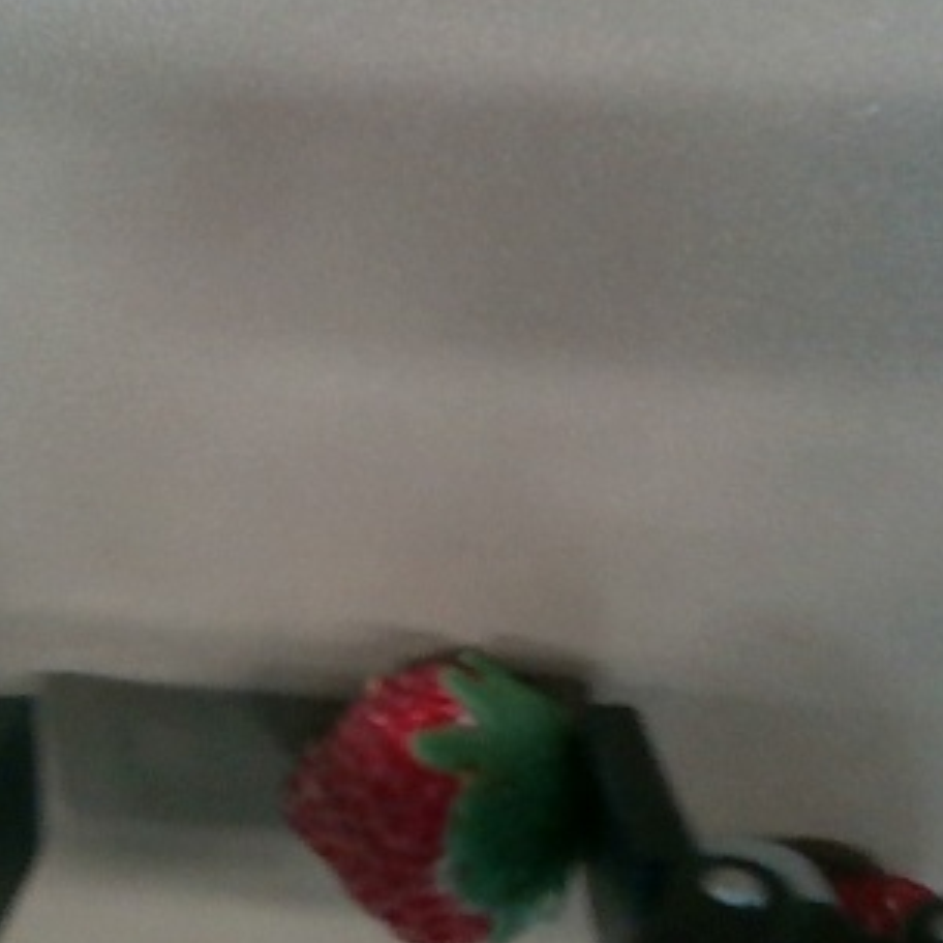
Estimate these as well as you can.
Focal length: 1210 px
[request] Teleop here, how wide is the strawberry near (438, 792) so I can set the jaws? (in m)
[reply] About 0.033 m, judging by the image.
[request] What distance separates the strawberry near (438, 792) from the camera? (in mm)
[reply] I'd estimate 136 mm.
